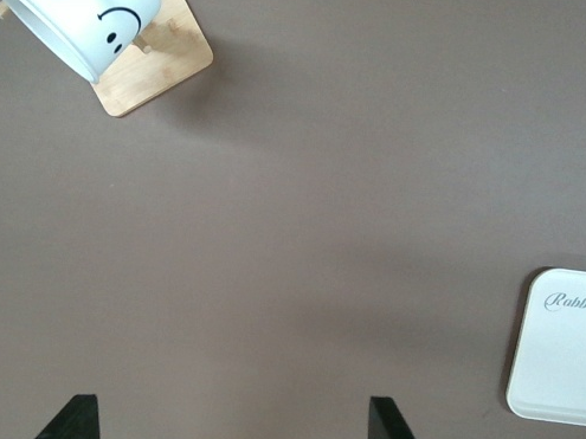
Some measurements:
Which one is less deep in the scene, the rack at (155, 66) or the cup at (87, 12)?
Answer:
cup
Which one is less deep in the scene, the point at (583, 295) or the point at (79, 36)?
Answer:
point at (79, 36)
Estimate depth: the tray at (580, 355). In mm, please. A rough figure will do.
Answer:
658
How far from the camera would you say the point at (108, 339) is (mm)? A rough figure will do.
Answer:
641
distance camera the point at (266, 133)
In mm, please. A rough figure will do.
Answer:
619
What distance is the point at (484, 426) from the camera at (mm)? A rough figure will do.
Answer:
669
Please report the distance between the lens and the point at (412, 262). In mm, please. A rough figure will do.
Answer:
642
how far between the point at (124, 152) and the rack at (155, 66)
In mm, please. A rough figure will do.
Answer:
119
